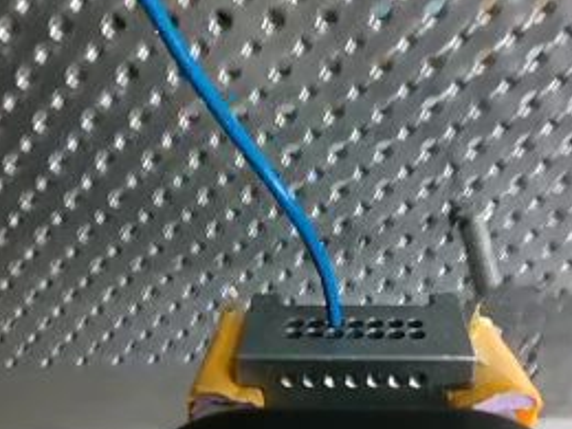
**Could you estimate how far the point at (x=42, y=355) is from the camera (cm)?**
38cm.

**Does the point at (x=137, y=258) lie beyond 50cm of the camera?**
No.

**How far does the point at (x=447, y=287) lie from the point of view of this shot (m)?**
0.33m.

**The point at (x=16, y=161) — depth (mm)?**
307mm.

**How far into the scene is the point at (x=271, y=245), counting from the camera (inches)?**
13in.

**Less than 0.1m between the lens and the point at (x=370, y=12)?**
No.

